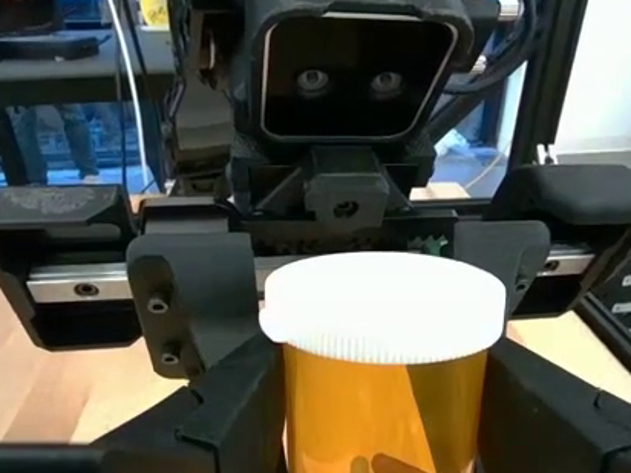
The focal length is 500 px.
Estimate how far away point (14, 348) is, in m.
0.420
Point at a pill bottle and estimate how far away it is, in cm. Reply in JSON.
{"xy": [382, 319], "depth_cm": 7.9}
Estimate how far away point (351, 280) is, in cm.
9.0
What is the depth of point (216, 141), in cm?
48.6
